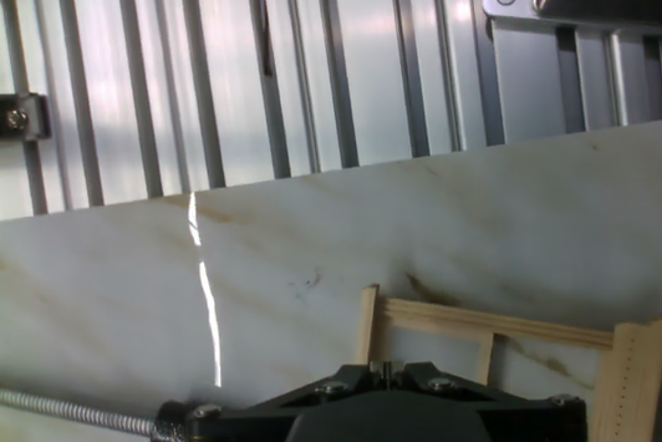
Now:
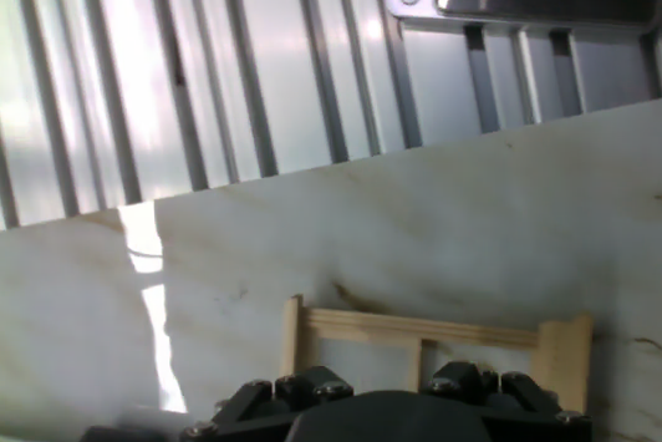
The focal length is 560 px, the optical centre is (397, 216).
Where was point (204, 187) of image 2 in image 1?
[286, 175]
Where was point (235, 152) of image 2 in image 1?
[318, 142]
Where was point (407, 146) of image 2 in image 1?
[489, 143]
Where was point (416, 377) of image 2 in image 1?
[486, 370]
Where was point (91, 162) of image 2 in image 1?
[177, 145]
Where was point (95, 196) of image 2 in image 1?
[179, 179]
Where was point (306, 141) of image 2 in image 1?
[389, 134]
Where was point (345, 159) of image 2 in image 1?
[425, 154]
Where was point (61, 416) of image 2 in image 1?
[137, 387]
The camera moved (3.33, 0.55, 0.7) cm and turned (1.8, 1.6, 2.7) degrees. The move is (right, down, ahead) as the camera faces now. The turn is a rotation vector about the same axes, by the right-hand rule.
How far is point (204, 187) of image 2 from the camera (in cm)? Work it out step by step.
Match in image 1: (286, 175)
Lens distortion: small
With the camera's turn undone = (286, 175) rotated by (-1.8, -1.6, -2.7) degrees = (268, 198)
Shift in x = 268 - 204 = 64 px
Pixels from centre = 268 - 397 = -129 px
Depth = (focal length * move right - pixels from centre * move ahead) / shift = (560 * 3.33 - (-129) * 0.7) / 64 = (1864.8 - (-90.3)) / 64 = 1955.1 / 64 = 30.5 cm
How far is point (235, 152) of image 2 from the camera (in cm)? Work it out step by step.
Match in image 1: (318, 142)
Lens distortion: small
With the camera's turn undone = (318, 142) rotated by (-1.8, -1.6, -2.7) degrees = (299, 164)
Shift in x = 299 - 235 = 64 px
Pixels from centre = 299 - 397 = -98 px
Depth = (focal length * move right - pixels from centre * move ahead) / shift = (560 * 3.33 - (-98) * 0.7) / 64 = (1864.8 - (-68.6)) / 64 = 1933.4 / 64 = 30.2 cm
